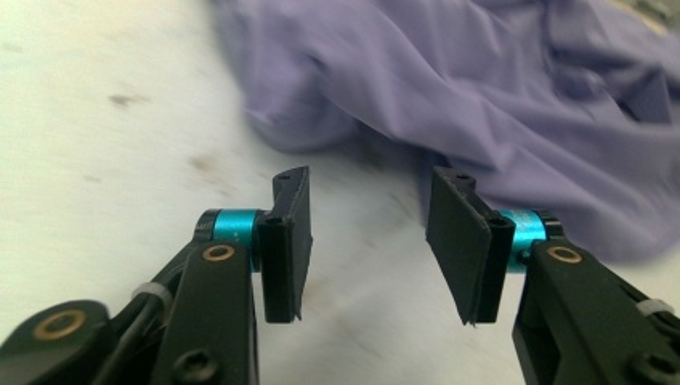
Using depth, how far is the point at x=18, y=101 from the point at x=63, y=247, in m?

0.075 metres

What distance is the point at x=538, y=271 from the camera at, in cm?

6.5 centimetres

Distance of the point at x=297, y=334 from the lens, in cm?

11.7 centimetres

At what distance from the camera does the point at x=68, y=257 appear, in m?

0.114 metres

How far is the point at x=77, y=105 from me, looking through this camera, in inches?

5.9 inches

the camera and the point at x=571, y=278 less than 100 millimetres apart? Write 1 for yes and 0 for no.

1

